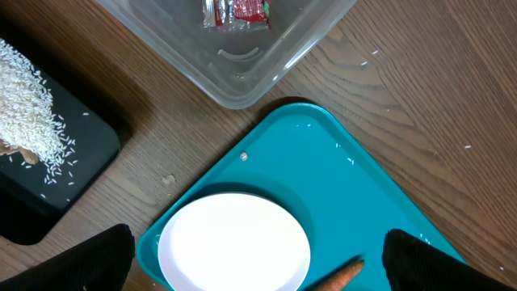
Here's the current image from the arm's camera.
Project the fingertip-to-black tray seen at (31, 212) vector onto the approach axis: how long is it (m)?
Answer: 0.176 metres
How far laterally do the gripper fingers have to travel to be aligned with the black tray (m)?
Answer: left by 0.277 metres
